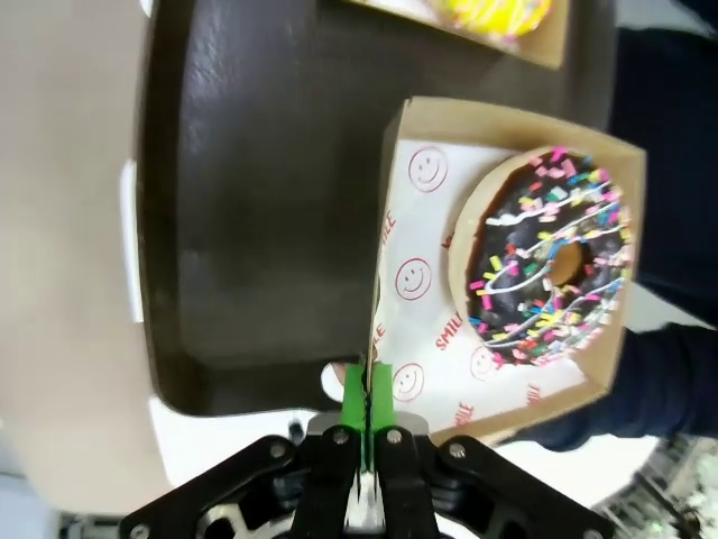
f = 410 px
> What distance separates the cardboard box at <450, 370> from pixel <70, 344>?
424mm
> Straight-line distance, pixel <471, 474> to pixel <98, 234>?
407mm
> How far back from the lens is the cardboard box at <450, 370>?
189mm
> What's the front-to-back distance from pixel <394, 454> to pixel <98, 234>, relative to the camera?
260mm
> Could you tell me how far apart pixel <411, 248> and pixel <647, 468> really are?
2136mm
> Which has more distance from the camera: pixel <471, 474> or pixel <666, 215>?
pixel <666, 215>
> For this image, determine the depth of pixel <647, 468>.
1482mm
> Which of these two is further from the camera: pixel <70, 344>, pixel <411, 248>?
pixel <70, 344>
